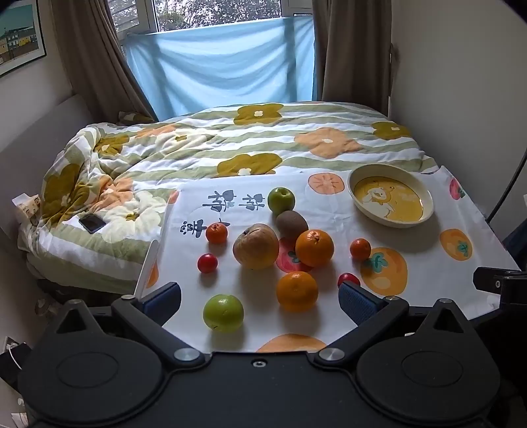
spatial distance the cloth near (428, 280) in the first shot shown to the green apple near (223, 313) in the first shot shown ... 34.1 centimeters.
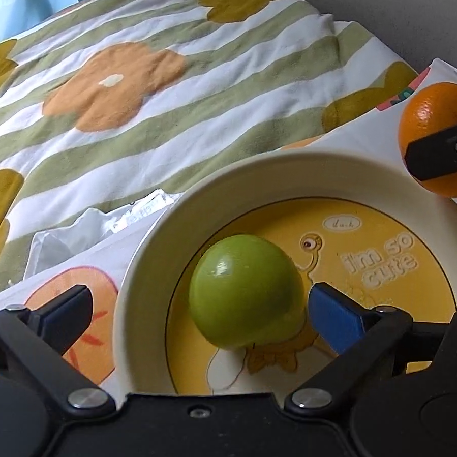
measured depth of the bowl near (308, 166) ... 22.5 centimeters.
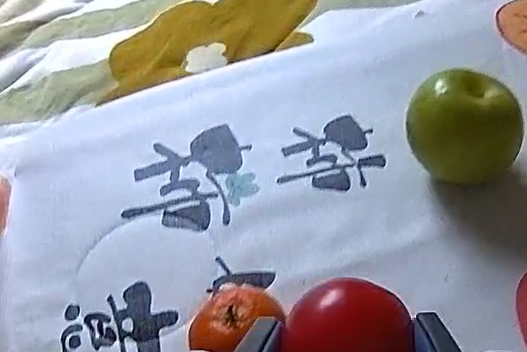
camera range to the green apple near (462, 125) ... 27.7 centimeters.
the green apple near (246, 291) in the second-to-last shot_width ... 5.2 centimeters.
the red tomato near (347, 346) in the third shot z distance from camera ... 13.6 centimeters.
